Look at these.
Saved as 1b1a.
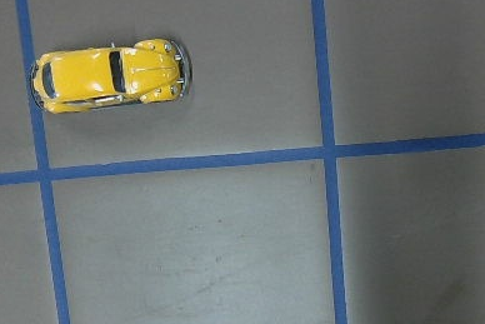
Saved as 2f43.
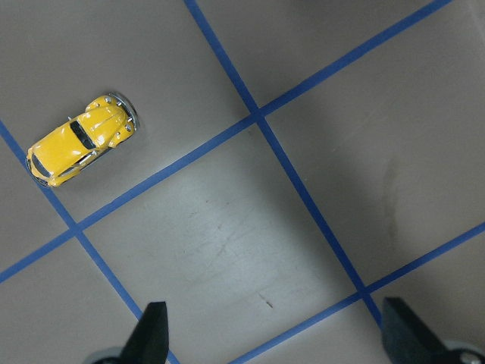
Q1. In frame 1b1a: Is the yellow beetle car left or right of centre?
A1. left

